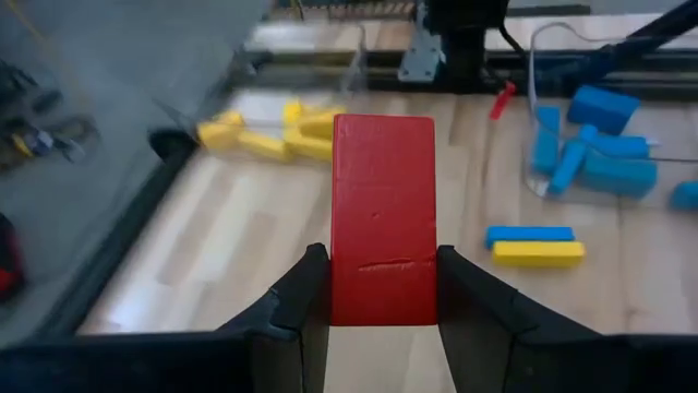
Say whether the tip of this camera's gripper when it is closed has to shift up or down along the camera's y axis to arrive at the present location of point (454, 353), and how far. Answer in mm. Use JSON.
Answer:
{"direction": "down", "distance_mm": 18}

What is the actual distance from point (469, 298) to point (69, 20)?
438.3 cm

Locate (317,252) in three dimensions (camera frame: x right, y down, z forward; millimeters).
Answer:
(-10, 15, 99)

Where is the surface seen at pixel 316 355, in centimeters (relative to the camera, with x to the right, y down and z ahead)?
(-0.8, 3.4, 7.6)

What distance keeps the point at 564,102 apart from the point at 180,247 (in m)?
0.513

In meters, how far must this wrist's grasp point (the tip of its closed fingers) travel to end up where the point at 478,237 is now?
0.288

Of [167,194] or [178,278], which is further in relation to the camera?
[167,194]

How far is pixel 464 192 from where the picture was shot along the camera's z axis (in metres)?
0.402

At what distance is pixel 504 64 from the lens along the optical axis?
48.3 cm

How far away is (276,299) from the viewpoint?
0.071 m

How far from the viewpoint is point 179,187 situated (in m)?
0.494

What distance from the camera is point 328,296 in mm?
88

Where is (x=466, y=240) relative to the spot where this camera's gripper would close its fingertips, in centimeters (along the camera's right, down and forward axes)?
(10.9, 2.4, 26.0)

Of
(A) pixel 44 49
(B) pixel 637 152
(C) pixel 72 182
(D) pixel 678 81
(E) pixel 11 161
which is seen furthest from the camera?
(A) pixel 44 49

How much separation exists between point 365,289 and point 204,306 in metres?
0.347

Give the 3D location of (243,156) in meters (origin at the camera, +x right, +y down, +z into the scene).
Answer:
(-0.155, -0.062, 0.504)

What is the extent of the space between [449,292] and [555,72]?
1.494 feet

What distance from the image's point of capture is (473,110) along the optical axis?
1.535 feet

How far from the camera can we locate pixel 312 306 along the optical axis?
7.0 centimetres

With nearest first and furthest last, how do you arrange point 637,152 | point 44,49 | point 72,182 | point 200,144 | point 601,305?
point 601,305 < point 637,152 < point 200,144 < point 72,182 < point 44,49

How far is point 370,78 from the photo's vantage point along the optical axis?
0.527 metres

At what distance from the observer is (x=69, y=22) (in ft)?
10.359

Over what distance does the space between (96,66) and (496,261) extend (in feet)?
10.673

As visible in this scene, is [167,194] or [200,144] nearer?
[167,194]

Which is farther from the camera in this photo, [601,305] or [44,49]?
[44,49]

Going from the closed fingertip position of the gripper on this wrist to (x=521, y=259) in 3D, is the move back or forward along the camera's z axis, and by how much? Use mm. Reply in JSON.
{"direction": "forward", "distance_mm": 222}

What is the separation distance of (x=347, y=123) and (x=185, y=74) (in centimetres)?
47.6
